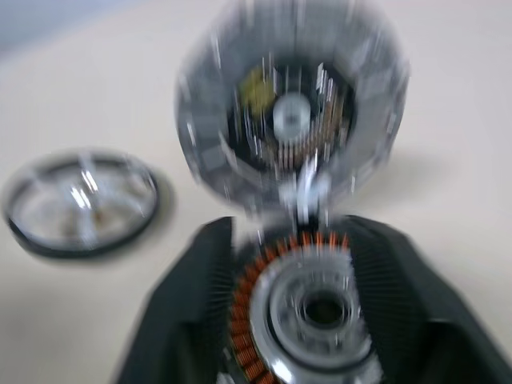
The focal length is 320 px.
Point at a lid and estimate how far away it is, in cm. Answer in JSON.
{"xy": [292, 92], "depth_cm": 12.7}
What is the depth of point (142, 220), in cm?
18.7
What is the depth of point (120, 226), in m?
0.184
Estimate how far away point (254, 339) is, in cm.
12.1
